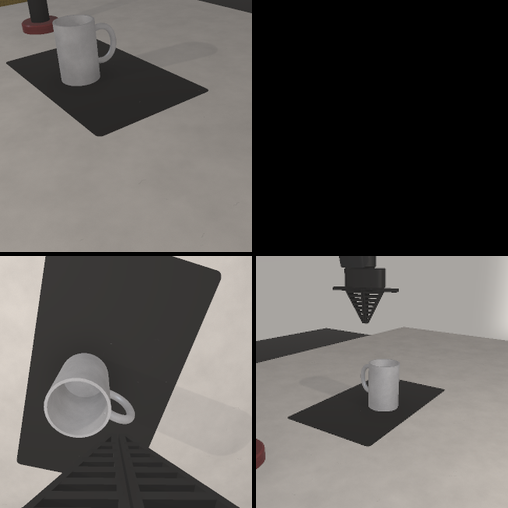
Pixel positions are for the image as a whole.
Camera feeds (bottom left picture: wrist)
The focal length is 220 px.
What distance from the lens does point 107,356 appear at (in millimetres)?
295

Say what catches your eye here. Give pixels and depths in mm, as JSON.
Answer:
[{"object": "mug", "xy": [82, 400], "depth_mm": 300}]

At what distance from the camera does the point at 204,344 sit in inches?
12.02

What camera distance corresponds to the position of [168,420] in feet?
1.121

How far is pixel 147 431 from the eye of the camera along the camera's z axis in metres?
0.344

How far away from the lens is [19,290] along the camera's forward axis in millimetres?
256
